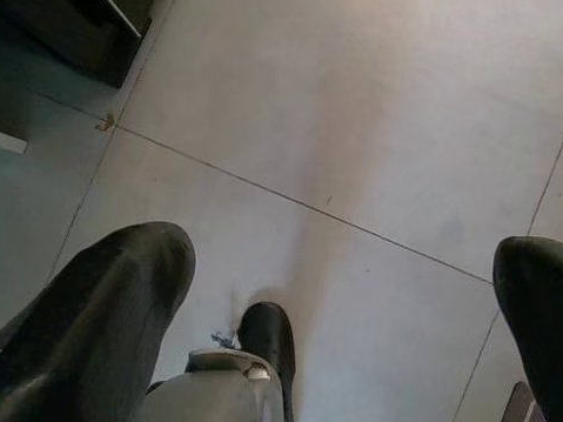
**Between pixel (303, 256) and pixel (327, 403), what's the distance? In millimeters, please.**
198 millimeters

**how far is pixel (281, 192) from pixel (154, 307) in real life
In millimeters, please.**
556 millimeters

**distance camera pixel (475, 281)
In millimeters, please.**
615 millimeters

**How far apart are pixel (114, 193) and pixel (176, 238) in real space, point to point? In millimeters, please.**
596 millimeters

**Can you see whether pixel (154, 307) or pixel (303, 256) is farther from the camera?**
Pixel (303, 256)

